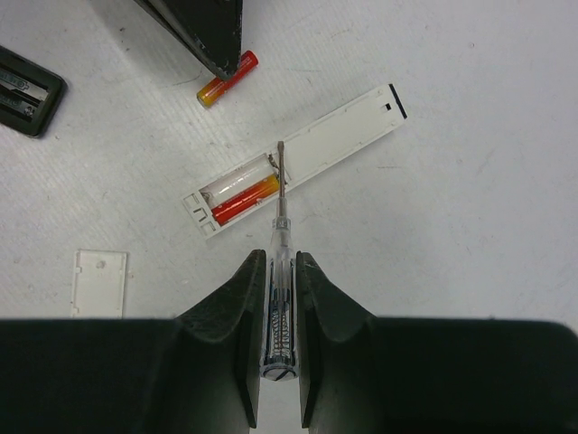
Tell me the distance from the camera to the spot at (x=378, y=378). Use a full sentence. From the lens, the spot at (x=378, y=378) is about 4 cm away.
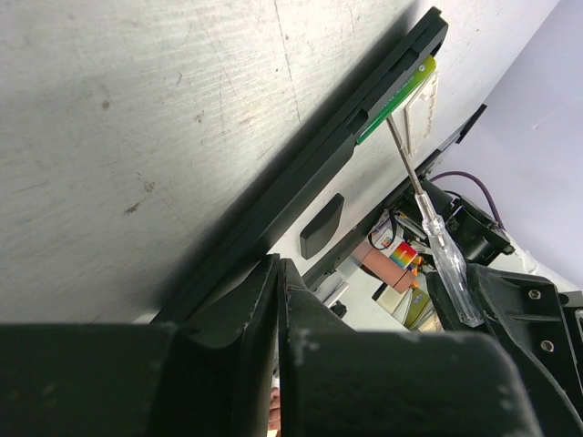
Tell me the distance from the camera to the spot at (x=377, y=100). Use a full sentence. From the lens, the spot at (x=377, y=100) is about 12 cm away.
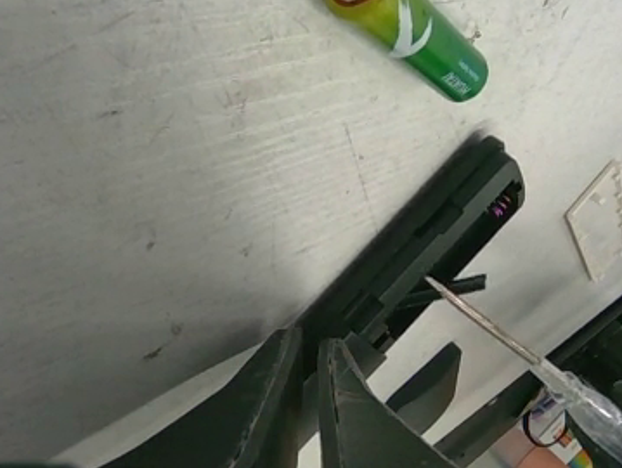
Tell me the distance from the camera to the spot at (x=350, y=193). Use a full sentence. From the lens, the spot at (x=350, y=193) is about 14 cm away.
